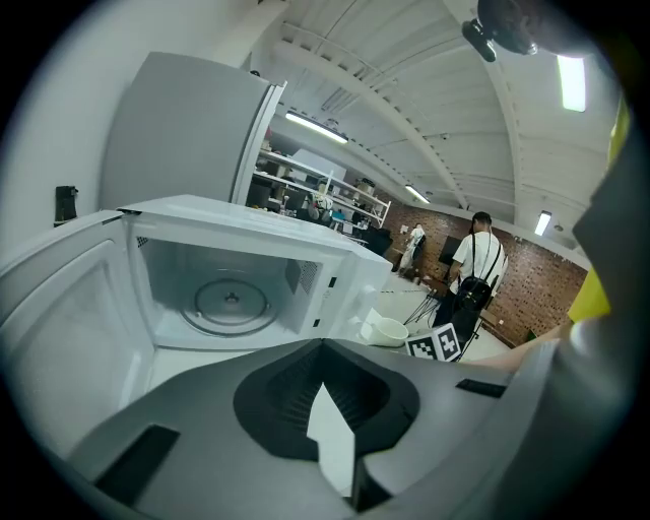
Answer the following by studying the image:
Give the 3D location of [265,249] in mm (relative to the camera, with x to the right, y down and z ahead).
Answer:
(-84, -16, 206)

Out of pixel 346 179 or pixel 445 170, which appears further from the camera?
pixel 346 179

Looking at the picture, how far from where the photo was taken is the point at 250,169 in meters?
0.467

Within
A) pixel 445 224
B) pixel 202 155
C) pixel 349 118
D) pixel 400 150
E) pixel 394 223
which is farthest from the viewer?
pixel 394 223

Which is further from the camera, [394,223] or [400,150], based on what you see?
[394,223]

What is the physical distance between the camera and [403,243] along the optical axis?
224.35 inches

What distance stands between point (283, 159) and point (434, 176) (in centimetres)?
373.0

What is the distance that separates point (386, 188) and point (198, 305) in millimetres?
5838

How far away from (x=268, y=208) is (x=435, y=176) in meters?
4.243

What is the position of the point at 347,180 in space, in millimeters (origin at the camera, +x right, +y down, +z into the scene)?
(727, -2695, 4776)

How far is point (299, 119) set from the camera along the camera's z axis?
2.124 m

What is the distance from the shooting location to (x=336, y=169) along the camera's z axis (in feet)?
14.508

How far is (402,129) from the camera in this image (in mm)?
1909

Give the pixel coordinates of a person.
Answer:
(476,273)

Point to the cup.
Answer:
(387, 330)

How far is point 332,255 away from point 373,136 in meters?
3.843

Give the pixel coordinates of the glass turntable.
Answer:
(231,301)

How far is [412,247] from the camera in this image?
502.4 cm

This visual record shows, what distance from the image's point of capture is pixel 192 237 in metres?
0.155

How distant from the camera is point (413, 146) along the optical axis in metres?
2.491
